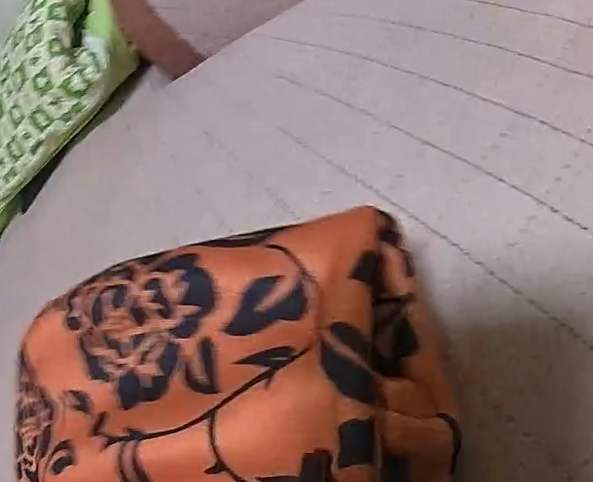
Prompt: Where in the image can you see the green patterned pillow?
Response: (45, 76)

